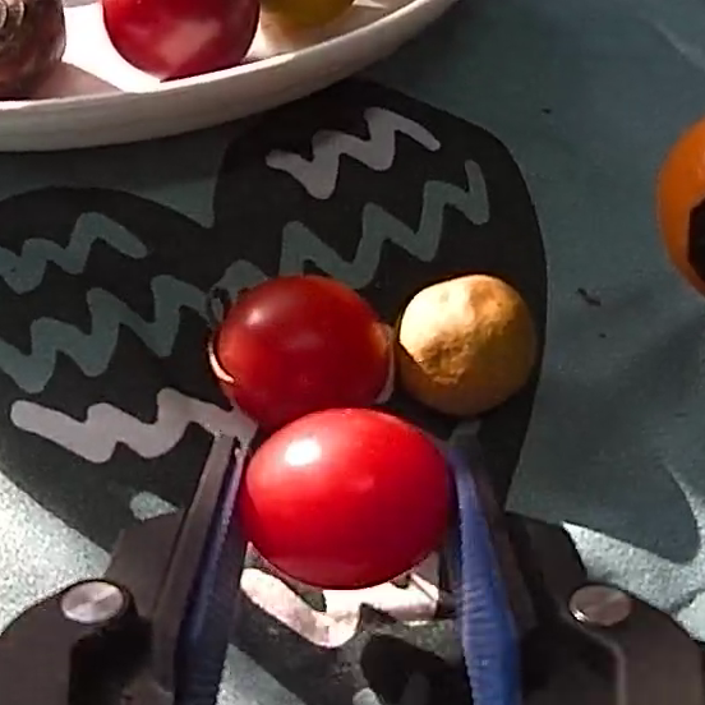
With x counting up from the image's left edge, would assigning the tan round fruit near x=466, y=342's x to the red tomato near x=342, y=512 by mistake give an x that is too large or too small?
too large

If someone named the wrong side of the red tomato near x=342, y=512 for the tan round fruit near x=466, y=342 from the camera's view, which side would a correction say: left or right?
right

